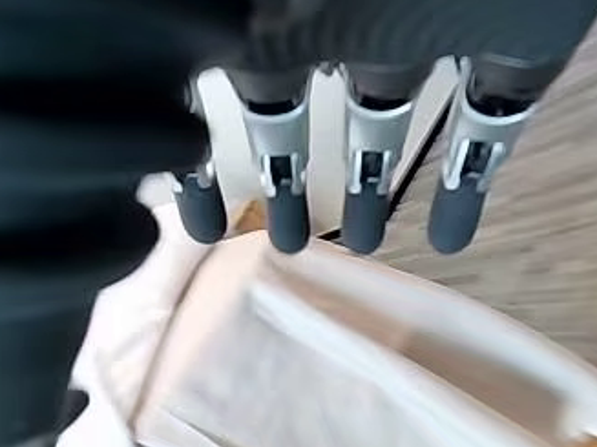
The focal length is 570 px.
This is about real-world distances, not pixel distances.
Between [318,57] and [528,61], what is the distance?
0.031m

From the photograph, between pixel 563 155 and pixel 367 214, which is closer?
pixel 367 214

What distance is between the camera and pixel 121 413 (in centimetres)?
40.3

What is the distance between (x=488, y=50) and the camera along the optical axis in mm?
88

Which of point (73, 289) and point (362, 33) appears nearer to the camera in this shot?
point (73, 289)

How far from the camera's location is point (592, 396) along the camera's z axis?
0.512 m

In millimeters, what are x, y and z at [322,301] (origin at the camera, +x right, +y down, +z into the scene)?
(19, 64, 464)

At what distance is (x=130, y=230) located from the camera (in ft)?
0.218

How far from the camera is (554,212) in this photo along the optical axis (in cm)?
107.8

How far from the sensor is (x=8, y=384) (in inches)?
2.37

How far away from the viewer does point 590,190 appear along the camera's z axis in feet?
3.406

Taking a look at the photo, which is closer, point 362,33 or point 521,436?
point 362,33

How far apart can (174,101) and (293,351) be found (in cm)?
40.6

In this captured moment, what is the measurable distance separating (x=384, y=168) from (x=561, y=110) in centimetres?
126.0

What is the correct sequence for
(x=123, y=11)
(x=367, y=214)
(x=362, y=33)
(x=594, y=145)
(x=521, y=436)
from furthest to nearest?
(x=594, y=145) > (x=521, y=436) > (x=367, y=214) > (x=362, y=33) > (x=123, y=11)

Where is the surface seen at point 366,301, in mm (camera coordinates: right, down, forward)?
(56, 65, 477)

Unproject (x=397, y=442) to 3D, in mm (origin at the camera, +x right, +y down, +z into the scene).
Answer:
(83, 182, 458)

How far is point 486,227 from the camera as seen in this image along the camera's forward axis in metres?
1.236

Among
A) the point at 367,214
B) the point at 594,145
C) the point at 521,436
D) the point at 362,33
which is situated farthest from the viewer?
the point at 594,145

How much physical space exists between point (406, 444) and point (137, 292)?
27.3cm

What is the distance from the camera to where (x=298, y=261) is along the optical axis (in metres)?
0.479

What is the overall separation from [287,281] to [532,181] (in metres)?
0.891

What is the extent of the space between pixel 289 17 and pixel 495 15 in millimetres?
28
